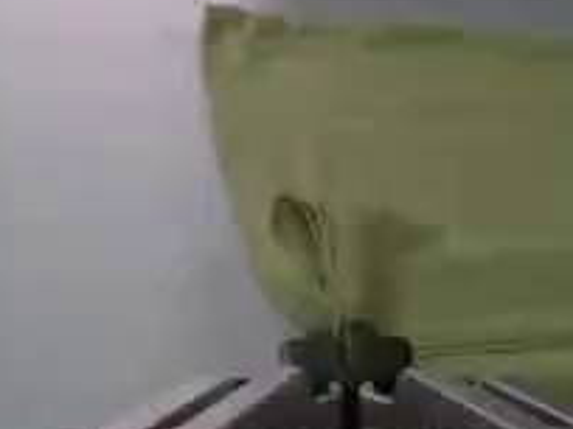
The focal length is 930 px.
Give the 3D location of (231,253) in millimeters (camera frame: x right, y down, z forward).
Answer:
(-16, 11, 269)

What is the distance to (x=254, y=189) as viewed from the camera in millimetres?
302

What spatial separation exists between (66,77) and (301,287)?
0.180 meters

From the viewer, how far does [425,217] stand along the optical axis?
0.968ft

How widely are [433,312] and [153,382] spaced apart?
0.077m

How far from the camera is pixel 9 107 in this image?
349mm

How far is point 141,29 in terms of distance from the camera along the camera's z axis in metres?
0.446

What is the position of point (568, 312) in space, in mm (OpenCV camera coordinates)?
(76, 26, 254)

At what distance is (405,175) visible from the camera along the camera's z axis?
0.323 metres

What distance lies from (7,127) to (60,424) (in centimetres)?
15.9

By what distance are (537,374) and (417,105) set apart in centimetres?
17.2

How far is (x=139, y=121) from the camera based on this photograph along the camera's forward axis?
347 mm

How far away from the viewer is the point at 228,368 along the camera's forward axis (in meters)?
0.223

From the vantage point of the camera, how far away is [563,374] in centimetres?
23.1

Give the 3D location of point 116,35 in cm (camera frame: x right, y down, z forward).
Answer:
(-8.1, -8.6, 43.4)

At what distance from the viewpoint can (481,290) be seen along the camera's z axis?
0.260 m
